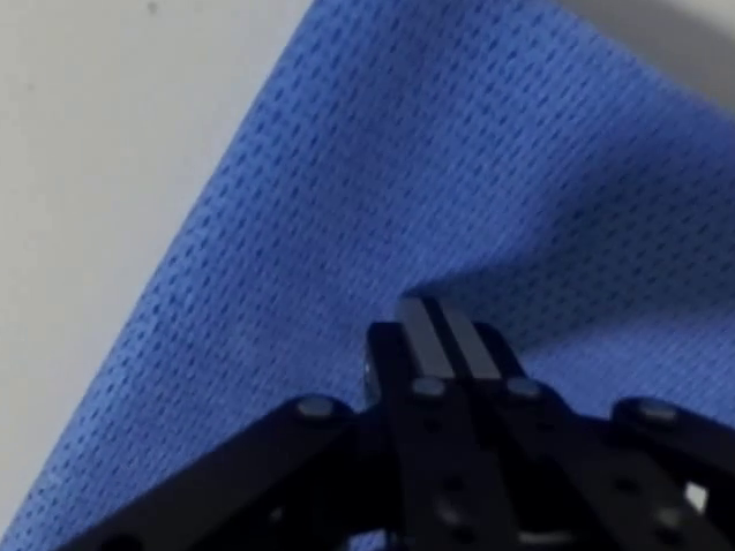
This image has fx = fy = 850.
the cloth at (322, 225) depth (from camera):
16.5 centimetres
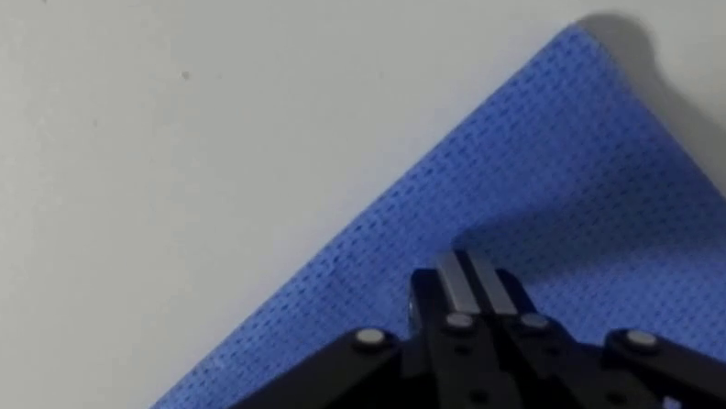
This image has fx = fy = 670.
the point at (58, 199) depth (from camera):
18.3 centimetres
